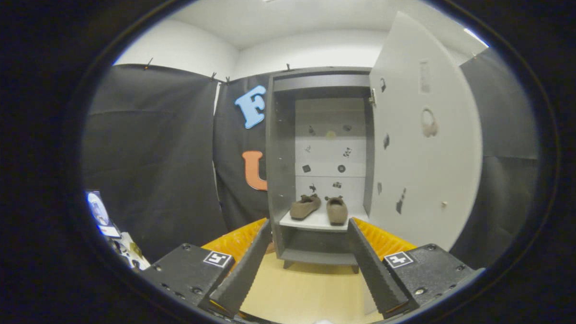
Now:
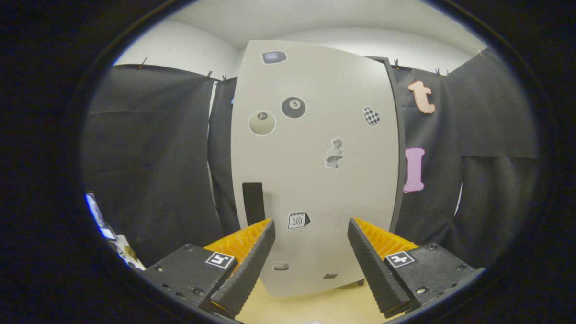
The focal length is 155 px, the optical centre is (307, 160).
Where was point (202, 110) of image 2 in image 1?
[208, 110]
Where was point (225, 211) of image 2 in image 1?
[229, 207]
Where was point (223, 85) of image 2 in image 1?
[226, 87]
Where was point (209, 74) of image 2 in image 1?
[213, 76]
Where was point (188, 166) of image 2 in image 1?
[195, 163]
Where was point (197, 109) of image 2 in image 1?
[203, 109]
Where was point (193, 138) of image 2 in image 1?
[199, 137]
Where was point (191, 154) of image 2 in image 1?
[197, 152]
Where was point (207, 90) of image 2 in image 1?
[212, 91]
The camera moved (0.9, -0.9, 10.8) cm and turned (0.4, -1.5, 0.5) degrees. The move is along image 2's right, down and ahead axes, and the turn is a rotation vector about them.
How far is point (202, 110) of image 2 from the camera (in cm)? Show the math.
In image 1: (208, 110)
Lens distortion: too large to triangulate
Depth by eye: about 88.1 cm
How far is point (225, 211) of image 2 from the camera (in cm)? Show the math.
In image 1: (229, 207)
Lens distortion: too large to triangulate
Depth by eye: about 92.1 cm
